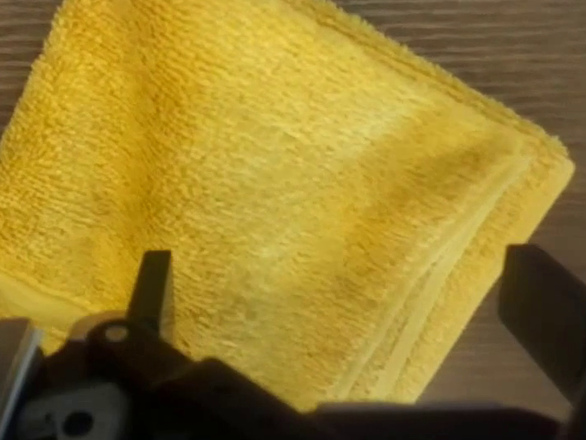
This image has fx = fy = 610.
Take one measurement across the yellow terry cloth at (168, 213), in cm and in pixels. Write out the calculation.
Real span ≈ 17.2 cm
Edges: (12, 120), (433, 371)
Span in pixels = sqrt((433 - 12)^2 + (371 - 120)^2) = 490 px
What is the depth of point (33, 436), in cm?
10.0
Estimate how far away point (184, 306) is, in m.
0.203
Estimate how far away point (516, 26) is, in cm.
20.8
